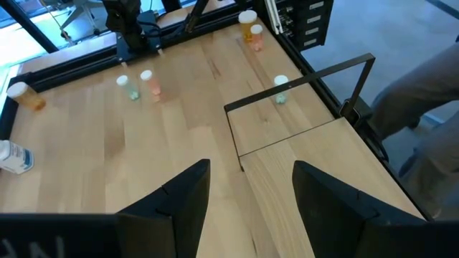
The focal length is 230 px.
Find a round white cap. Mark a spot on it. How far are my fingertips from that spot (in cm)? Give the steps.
Where the fingertips would meet: at (253, 171), depth ≈ 11.0 cm
Round white cap: at (247, 16), depth ≈ 56.9 cm
Forward = object depth − fingertip depth = 56.9 − 11.0 = 45.9 cm
Right of the fingertips ≈ 3.0 cm
Down from the fingertips ≈ -30.1 cm
Total distance = √(forward² + right² + down²) = √(45.9² + 3.0² + (-30.1)²) = 55.0 cm
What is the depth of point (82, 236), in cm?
3.5
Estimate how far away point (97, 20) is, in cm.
232.7
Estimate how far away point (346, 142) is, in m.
0.378
